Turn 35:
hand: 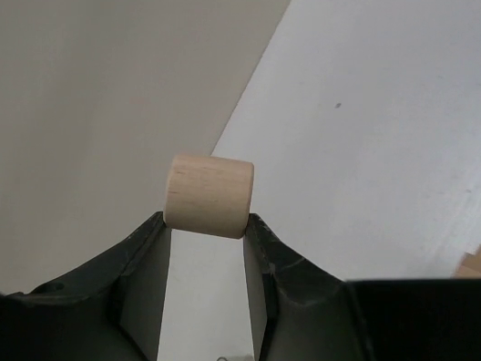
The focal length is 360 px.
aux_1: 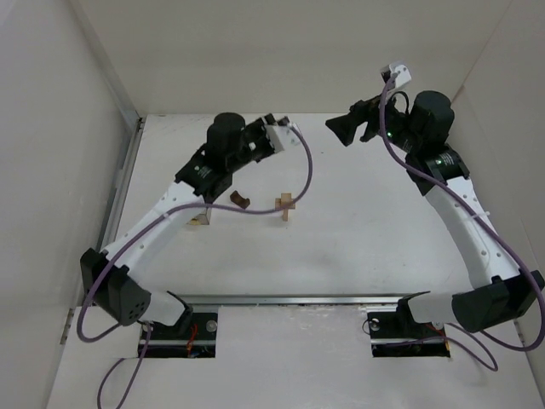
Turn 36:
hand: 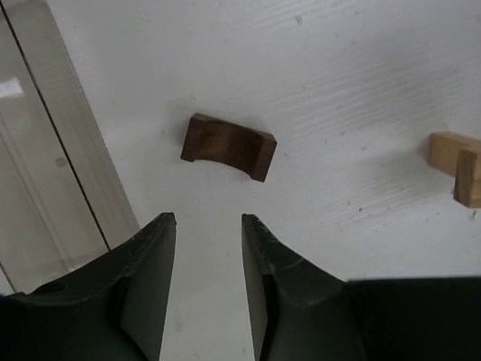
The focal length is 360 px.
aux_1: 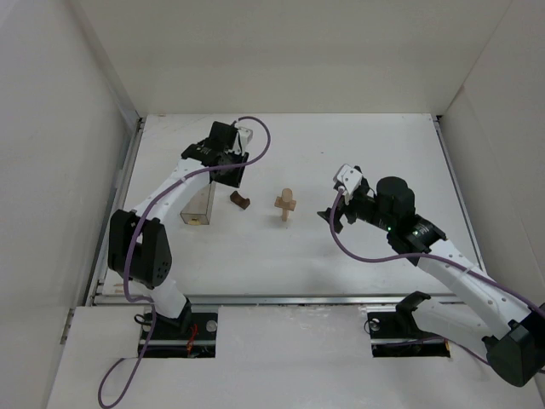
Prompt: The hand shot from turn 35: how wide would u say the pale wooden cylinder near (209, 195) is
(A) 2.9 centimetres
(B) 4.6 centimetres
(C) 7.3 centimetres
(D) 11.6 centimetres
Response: A

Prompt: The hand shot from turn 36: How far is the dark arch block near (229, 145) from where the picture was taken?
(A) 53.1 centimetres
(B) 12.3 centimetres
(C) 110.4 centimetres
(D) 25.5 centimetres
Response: D

